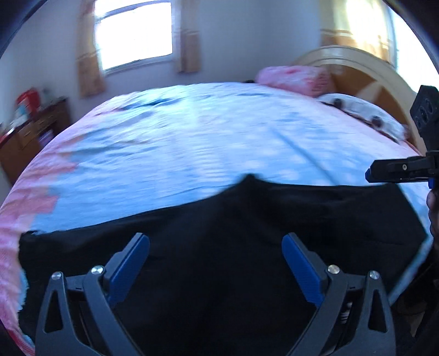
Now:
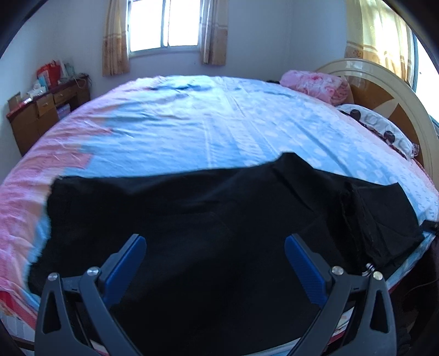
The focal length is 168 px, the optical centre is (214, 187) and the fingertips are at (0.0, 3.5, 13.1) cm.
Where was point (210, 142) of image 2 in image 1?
[166, 169]
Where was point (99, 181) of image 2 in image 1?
[51, 237]
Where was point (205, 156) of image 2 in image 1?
[157, 190]
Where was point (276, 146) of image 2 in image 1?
[240, 162]
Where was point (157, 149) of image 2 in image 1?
[112, 186]
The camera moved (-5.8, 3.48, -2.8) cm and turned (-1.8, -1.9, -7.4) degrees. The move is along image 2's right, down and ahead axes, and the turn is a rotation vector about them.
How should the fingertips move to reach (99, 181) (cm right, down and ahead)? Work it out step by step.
In image 1: (51, 237)
Lens distortion: too large to triangulate
Depth by eye ≈ 14.5 cm
Right of the camera ≈ -12.0 cm
Down from the camera ≈ -0.6 cm
From the fingertips = (right, down, depth) - fingertips = (-12.0, -0.6, 14.5) - (0.0, 3.5, 13.1) = (-12.0, -4.1, 1.4) cm
Between the fingers? no
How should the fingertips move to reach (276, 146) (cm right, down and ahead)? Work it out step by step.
In image 1: (240, 162)
Lens distortion: too large to triangulate
Depth by eye ≈ 30.3 cm
Right of the camera ≈ 11.9 cm
Down from the camera ≈ -7.8 cm
From the fingertips = (right, down, depth) - fingertips = (11.9, -7.8, 30.3) - (0.0, 3.5, 13.1) = (11.9, -11.3, 17.2) cm
Between the fingers? no
